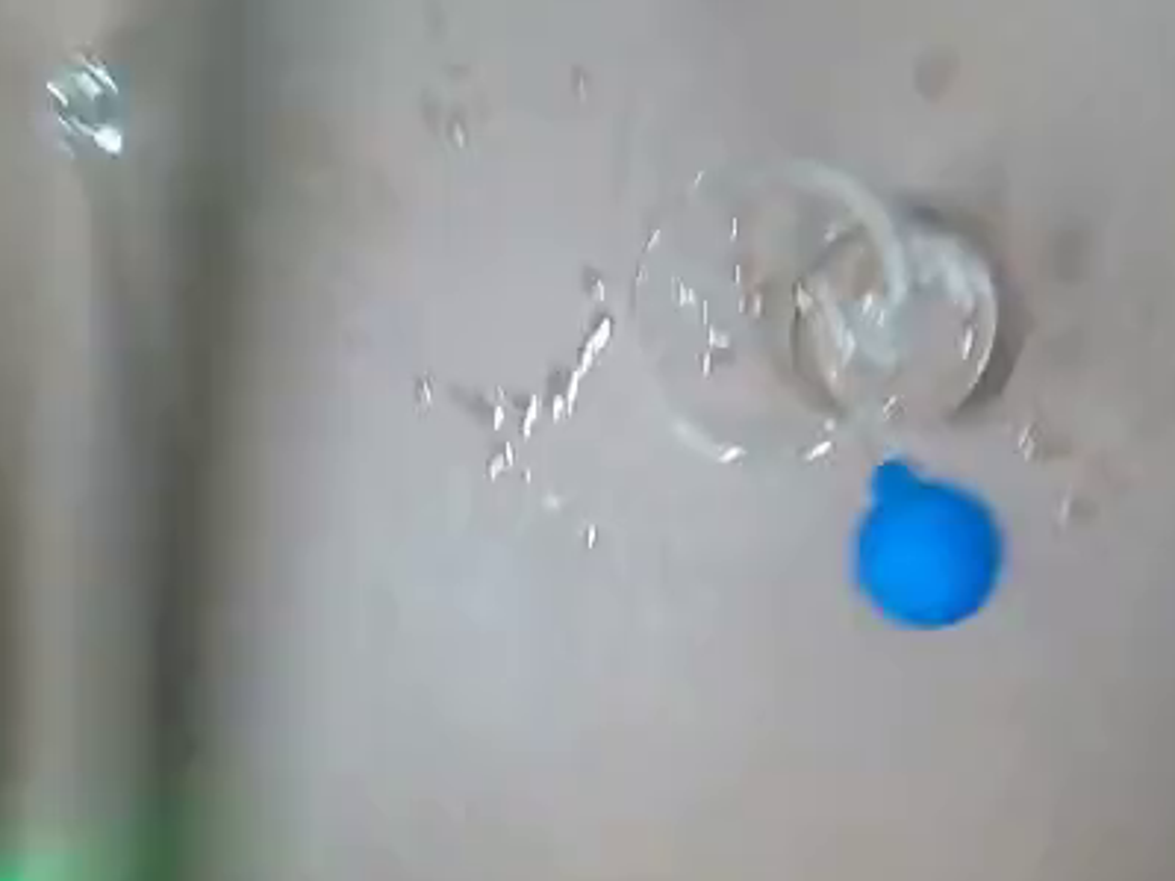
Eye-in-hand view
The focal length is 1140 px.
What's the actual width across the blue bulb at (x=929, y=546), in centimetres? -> 3.3 centimetres or so.
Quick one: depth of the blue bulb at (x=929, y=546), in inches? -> 9.8 inches or so.
